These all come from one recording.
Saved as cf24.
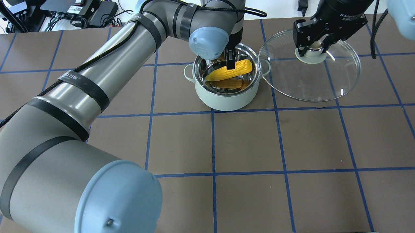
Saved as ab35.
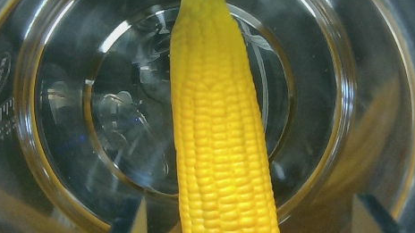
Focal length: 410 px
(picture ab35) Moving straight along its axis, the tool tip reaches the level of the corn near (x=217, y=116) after 2 inches.
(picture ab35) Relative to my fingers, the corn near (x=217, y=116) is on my left.
